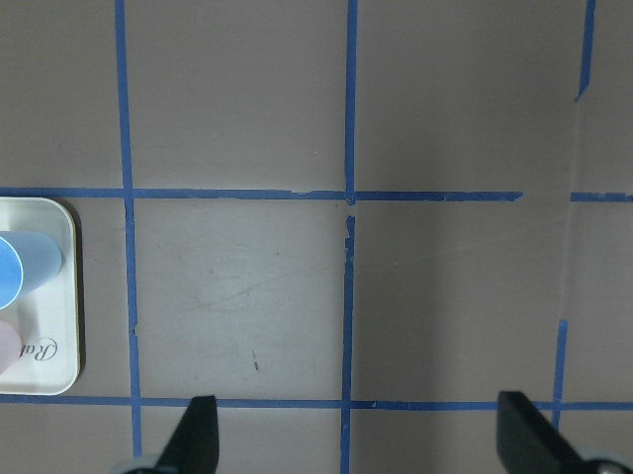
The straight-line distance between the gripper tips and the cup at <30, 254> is 40.6 cm.
